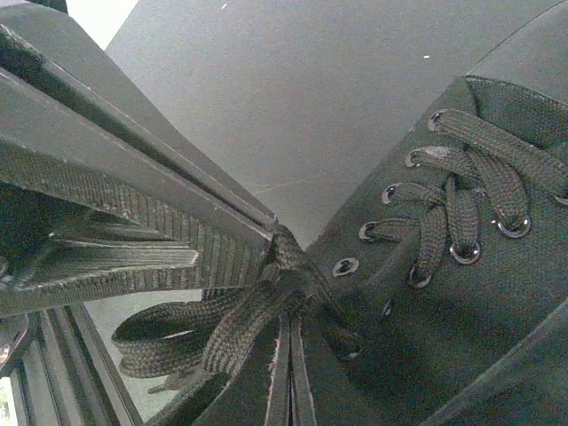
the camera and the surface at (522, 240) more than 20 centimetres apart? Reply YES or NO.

NO.

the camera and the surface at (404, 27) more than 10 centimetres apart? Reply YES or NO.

YES.

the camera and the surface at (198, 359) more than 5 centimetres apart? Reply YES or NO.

YES.

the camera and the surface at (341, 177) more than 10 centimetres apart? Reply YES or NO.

YES.

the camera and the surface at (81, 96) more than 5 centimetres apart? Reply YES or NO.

YES.

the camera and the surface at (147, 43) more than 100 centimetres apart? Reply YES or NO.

NO.

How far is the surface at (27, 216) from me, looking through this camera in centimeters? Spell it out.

Eight centimetres.

